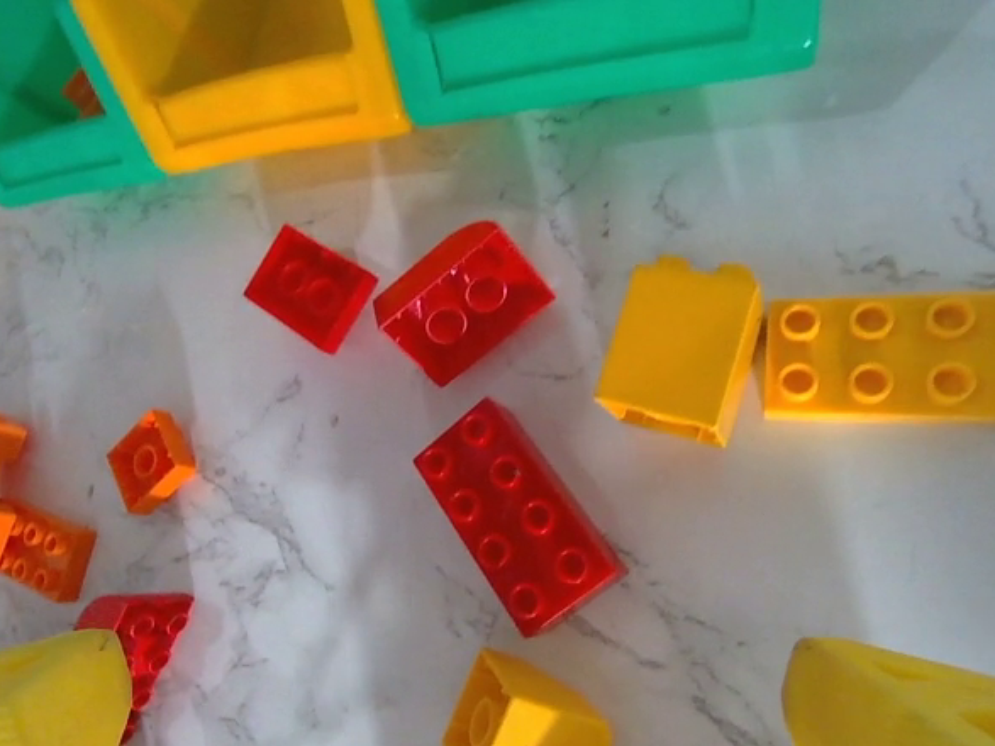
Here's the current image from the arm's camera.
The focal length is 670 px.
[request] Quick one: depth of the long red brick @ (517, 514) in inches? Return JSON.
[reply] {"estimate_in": 7.4}
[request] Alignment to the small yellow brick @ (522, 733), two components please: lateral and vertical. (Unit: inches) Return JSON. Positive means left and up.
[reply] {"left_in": -0.7, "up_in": -2.8}
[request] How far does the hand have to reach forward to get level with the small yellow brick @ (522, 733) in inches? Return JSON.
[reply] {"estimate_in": 1.9}
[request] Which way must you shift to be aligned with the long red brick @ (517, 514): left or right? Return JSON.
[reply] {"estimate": "right"}
